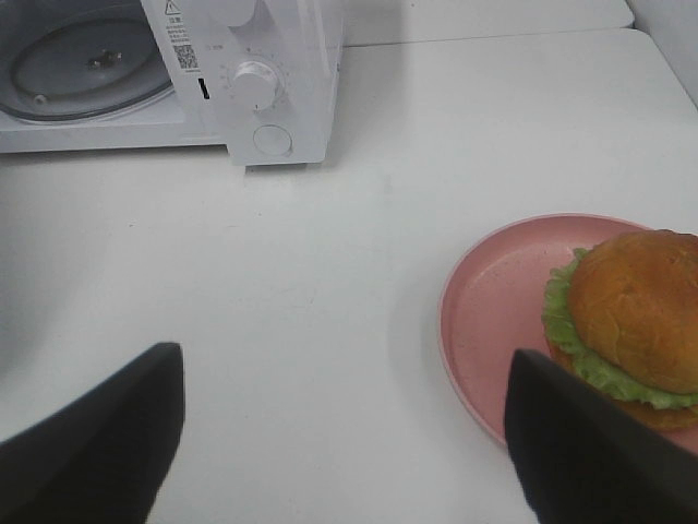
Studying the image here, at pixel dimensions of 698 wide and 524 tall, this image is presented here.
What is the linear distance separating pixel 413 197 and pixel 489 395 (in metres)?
0.198

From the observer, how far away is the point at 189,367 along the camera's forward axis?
1.322 feet

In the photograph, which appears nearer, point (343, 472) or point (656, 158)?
point (343, 472)

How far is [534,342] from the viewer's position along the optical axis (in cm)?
38.0

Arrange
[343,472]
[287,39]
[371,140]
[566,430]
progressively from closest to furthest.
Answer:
[566,430] → [343,472] → [287,39] → [371,140]

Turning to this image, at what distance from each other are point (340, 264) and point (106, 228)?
226 mm

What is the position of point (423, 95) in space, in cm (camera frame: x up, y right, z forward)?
(15.9, 8.0, 59.2)

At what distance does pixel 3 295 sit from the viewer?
0.466m

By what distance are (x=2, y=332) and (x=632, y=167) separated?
547 mm

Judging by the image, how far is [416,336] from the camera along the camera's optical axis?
40.1 centimetres

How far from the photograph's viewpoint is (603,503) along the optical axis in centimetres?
8.6

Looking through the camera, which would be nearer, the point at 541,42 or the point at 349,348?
the point at 349,348

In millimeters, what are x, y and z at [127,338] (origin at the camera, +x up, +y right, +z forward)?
(-75, -172, 425)

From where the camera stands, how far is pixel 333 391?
1.246 feet

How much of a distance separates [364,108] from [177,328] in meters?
0.305

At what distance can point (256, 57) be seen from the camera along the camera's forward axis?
0.437 meters

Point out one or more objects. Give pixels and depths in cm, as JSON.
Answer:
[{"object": "burger", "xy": [637, 317], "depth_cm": 29.2}, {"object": "pink plate", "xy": [491, 317], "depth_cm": 39.5}]

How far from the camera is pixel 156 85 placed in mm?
537
